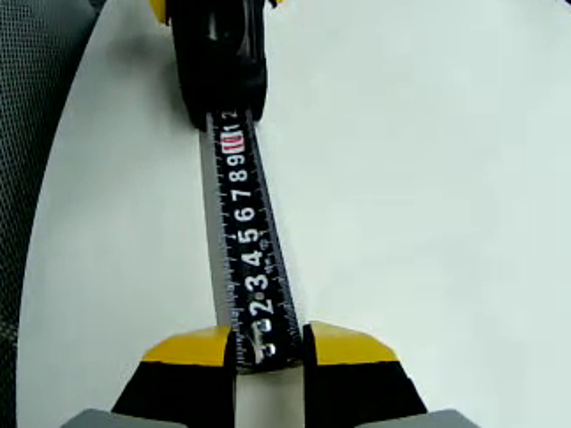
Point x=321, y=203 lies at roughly 16.8 cm from the camera.
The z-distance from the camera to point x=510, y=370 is 12.7 cm.
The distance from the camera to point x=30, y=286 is 13.7 cm.
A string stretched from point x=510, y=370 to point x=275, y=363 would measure 9.8 cm.
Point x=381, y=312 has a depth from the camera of 14.2 cm.
